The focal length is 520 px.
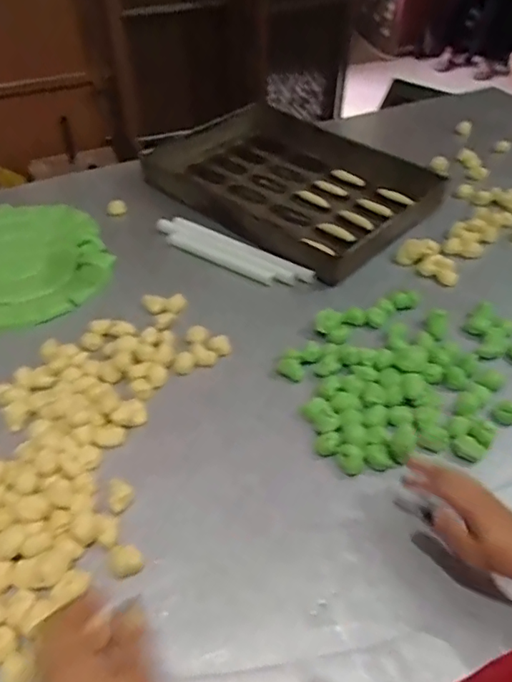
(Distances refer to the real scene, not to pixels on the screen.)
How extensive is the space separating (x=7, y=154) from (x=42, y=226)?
146.4 cm

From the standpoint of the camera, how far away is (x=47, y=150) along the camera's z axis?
7.016ft

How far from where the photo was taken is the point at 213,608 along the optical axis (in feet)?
1.657

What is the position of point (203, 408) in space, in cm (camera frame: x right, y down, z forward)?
(-7.0, 9.0, 68.9)

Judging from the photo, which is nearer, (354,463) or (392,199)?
(354,463)

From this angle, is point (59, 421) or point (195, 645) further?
point (59, 421)

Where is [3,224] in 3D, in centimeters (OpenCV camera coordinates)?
(-48.0, -22.1, 98.8)

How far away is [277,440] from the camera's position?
64.7 centimetres

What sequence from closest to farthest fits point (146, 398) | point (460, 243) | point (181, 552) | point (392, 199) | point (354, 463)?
point (181, 552) → point (354, 463) → point (146, 398) → point (460, 243) → point (392, 199)

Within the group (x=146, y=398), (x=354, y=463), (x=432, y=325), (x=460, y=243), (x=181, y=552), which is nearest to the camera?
(x=181, y=552)

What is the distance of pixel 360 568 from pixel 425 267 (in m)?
0.523

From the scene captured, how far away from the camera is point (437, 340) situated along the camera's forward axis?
758 millimetres

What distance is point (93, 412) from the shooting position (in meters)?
0.642

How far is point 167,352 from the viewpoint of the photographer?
726 millimetres

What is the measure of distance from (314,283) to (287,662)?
55.5 centimetres

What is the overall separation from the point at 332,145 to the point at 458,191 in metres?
0.284

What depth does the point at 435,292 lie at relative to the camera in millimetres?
860

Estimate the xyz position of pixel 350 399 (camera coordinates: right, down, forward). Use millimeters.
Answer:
(121, 75, 667)

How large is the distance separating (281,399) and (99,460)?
23.9 cm

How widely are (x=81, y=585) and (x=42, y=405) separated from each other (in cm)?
23.8

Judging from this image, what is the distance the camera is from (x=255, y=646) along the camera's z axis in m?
0.482

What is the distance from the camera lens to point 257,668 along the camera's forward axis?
46.9 centimetres

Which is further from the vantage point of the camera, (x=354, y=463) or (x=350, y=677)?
(x=354, y=463)
